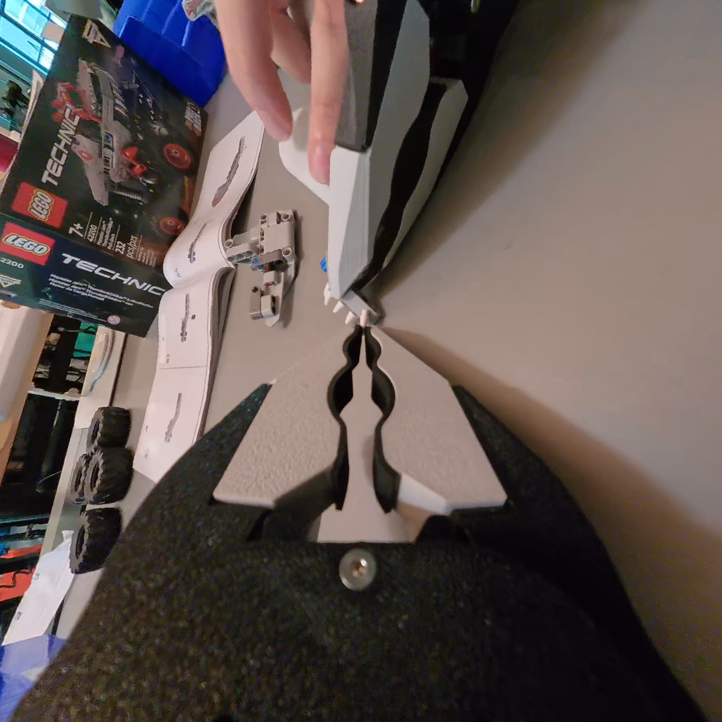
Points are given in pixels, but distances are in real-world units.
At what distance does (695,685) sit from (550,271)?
0.12 meters

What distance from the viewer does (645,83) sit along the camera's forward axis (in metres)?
0.11

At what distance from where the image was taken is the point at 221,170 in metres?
0.35

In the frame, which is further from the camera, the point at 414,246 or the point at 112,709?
the point at 414,246

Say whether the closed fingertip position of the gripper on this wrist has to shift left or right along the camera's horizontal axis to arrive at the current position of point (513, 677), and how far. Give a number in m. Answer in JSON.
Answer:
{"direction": "right", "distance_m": 0.020}

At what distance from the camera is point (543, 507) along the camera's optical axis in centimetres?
6.3

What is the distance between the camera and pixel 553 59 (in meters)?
0.13

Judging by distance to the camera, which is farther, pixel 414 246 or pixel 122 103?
pixel 122 103

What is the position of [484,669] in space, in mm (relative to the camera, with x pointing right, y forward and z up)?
(16, 40, -41)

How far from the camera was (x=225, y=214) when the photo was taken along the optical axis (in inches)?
10.85

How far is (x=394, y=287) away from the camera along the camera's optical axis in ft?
0.52

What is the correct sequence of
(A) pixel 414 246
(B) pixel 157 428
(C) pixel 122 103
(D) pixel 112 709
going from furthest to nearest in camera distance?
1. (C) pixel 122 103
2. (B) pixel 157 428
3. (A) pixel 414 246
4. (D) pixel 112 709

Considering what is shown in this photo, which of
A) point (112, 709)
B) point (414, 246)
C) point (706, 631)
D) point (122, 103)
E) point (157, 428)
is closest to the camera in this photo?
point (112, 709)

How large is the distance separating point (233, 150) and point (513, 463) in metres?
0.41

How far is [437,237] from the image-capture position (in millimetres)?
148

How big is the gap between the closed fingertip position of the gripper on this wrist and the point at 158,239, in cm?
32.8

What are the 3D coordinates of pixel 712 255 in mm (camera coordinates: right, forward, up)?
(103, 88, 31)

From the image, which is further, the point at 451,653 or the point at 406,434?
the point at 406,434

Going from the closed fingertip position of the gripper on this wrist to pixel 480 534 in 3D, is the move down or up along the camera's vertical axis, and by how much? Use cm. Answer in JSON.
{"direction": "down", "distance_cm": 4.8}

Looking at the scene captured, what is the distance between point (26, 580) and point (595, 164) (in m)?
2.90

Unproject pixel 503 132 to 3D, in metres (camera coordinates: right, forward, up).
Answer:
(0.065, 0.139, 0.104)

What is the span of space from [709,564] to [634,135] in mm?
135

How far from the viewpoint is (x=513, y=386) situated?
113 millimetres

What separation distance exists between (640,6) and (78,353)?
201.9 cm

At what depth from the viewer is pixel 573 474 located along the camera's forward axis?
0.318 feet

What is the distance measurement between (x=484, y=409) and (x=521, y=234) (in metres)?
0.08

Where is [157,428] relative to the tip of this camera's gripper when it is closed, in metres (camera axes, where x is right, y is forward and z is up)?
(-0.197, 0.140, -0.079)
